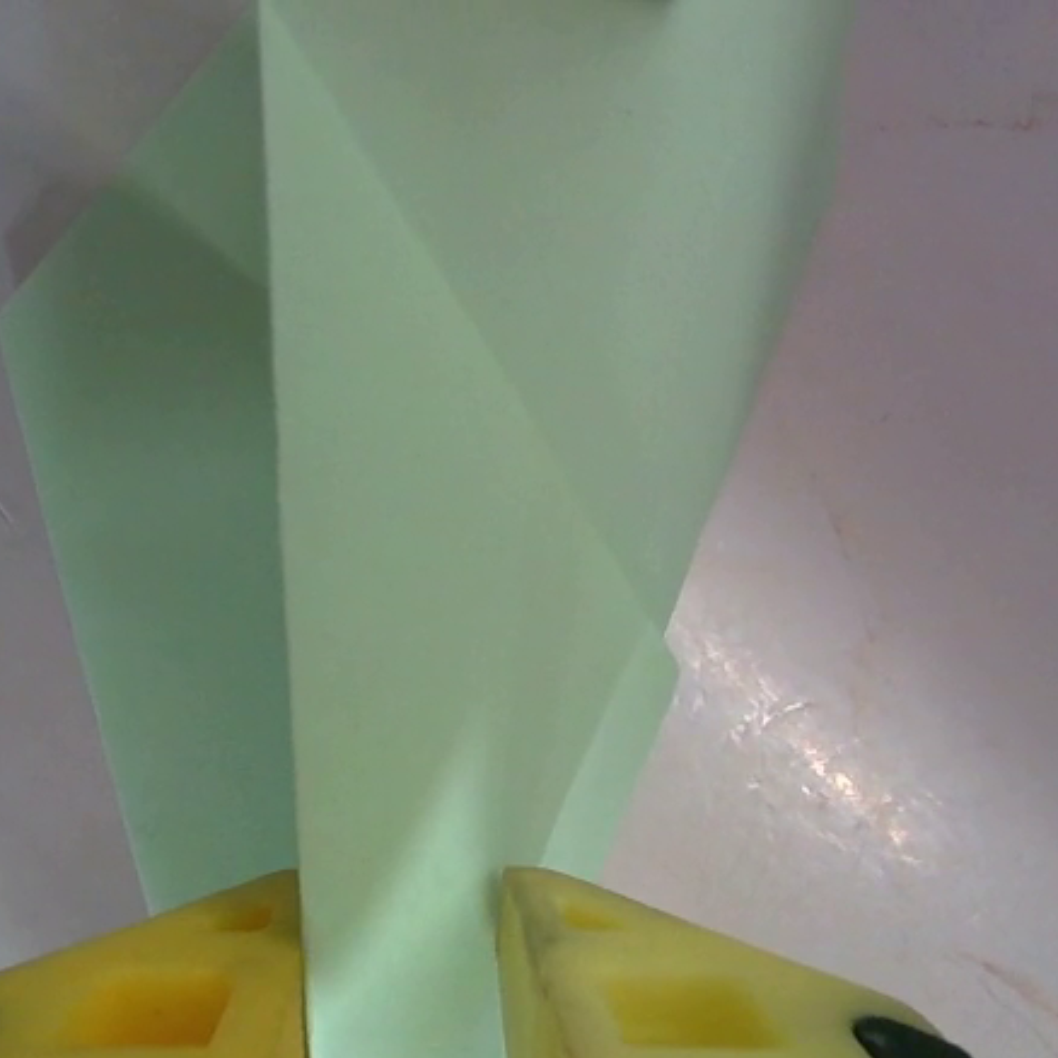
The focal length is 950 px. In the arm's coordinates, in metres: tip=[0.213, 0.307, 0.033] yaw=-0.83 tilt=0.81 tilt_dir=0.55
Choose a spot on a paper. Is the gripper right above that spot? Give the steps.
Paper: at (414, 607)
Going straight down, the gripper lands at: (387, 915)
Gap right in the image ≈ 0.003 m
Gap up in the image ≈ 0.037 m
Image right, in the arm's axes = (cos(yaw), sin(yaw)) = (cos(-0.83), sin(-0.83)) = (0.675, -0.738)
Image up, in the arm's axes = (-sin(yaw), cos(yaw)) = (0.738, 0.675)
Move = gap right × image right + gap up × image up = 0.003 × (0.675, -0.738) + 0.037 × (0.738, 0.675) = (0.029, 0.023) m
Goal = tip + move = (0.213, 0.307) + (0.029, 0.023) = (0.242, 0.330) m
Length of the move = √(0.029² + 0.023²) = 0.037 m
Lined up (within 0.02 m)? 0.037 ≥ 0.02, so no
